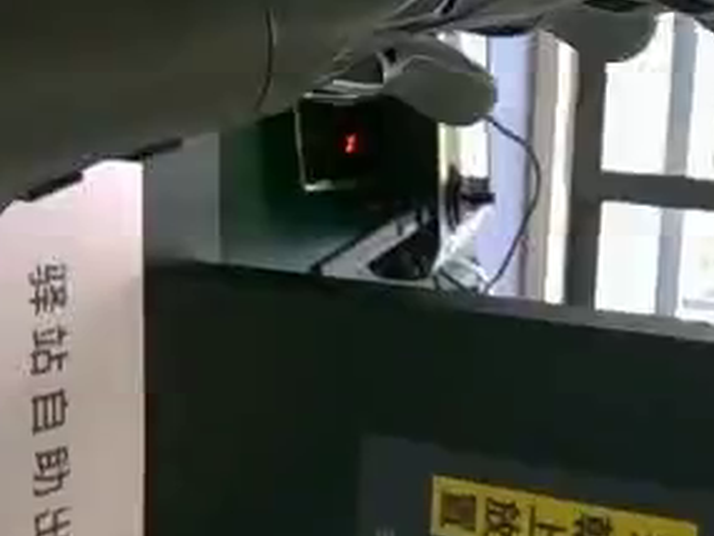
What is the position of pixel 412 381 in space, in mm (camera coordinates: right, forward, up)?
(19, 353, -37)

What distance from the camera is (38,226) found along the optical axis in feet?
1.175

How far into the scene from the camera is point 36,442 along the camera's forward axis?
0.364m

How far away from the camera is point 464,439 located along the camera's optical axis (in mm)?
345

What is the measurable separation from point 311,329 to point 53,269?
7.9cm

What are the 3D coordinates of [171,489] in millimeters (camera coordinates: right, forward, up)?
(-63, 405, -79)

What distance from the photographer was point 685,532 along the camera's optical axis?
0.312 meters

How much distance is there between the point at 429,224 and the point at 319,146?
62mm

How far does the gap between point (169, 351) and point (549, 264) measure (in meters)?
2.803

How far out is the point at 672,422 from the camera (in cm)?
31.1

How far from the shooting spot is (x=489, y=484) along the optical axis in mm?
342

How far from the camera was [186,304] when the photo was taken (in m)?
0.396

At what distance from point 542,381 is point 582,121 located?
283.3 cm

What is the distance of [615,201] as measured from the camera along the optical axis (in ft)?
9.949

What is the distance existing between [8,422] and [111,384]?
4.3 centimetres

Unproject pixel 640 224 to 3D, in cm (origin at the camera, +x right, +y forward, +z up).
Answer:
(79.6, 299.4, 12.7)

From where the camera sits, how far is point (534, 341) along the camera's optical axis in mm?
331
